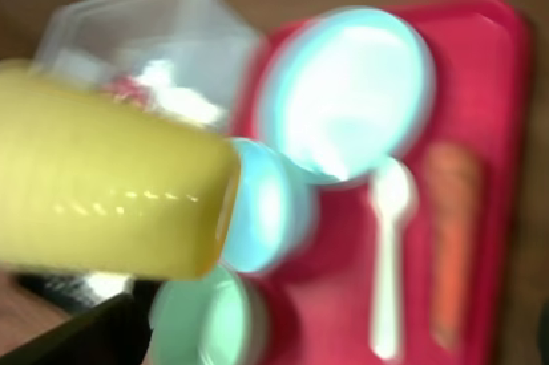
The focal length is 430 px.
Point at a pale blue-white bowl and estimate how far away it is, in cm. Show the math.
Pixel: (274, 211)
Endpoints: (265, 271), (277, 153)
Size in the image = √((277 − 265)² + (271 − 153)²) = 119 px
Real size ≈ 10.4 cm
Depth = focal length × real size ÷ size in the image = 430 × 10.4 ÷ 119 = 37.6 cm
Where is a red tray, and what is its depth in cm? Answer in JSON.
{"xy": [319, 364], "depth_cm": 35.7}
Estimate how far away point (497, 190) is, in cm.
31.7
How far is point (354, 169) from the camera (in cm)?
39.2
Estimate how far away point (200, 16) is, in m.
0.46
